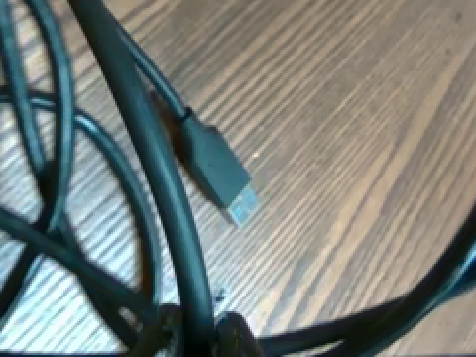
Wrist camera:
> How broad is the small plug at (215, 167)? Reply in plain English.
The width across the small plug at (215, 167) works out to 1.6cm.
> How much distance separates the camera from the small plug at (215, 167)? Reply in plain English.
The small plug at (215, 167) appears at a camera distance of 20.5cm.
